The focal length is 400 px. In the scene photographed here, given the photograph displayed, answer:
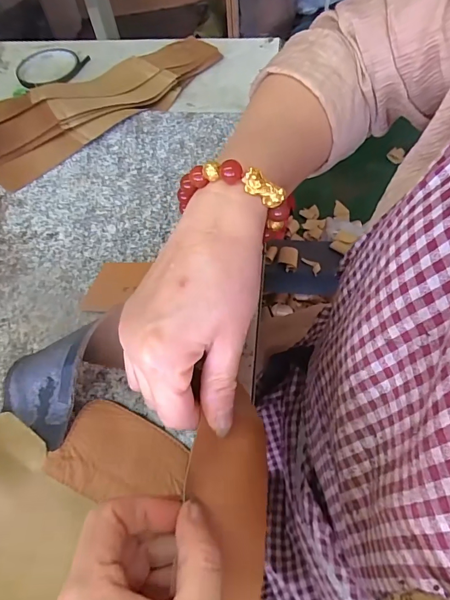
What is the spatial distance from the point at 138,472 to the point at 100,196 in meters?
0.246

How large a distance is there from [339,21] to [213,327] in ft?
0.738

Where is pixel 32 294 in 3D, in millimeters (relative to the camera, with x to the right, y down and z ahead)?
(-159, -5, 320)

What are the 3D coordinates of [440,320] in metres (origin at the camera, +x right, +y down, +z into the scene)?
(0.090, 0.008, 0.170)

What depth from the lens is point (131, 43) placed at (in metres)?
0.538

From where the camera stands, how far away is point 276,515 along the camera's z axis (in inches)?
16.43

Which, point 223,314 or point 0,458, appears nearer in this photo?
point 223,314

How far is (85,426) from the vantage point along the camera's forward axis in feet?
0.816

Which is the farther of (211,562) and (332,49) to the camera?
(332,49)

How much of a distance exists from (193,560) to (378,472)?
9.6 centimetres

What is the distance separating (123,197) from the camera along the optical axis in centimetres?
36.6

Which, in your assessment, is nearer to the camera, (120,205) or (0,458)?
(0,458)

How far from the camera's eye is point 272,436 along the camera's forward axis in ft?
1.391

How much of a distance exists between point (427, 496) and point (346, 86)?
236 millimetres

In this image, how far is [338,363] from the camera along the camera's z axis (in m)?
0.241

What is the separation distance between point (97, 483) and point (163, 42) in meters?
0.550

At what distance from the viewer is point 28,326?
307 millimetres

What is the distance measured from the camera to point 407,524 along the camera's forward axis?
166 millimetres

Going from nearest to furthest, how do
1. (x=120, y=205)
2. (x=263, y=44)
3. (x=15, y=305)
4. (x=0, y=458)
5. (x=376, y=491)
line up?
(x=376, y=491)
(x=0, y=458)
(x=15, y=305)
(x=120, y=205)
(x=263, y=44)

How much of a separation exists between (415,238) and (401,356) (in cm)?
5.5

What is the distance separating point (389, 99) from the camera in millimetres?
263

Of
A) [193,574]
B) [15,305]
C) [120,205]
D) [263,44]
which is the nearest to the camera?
[193,574]

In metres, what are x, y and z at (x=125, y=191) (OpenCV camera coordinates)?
(-0.096, -0.104, 0.370)
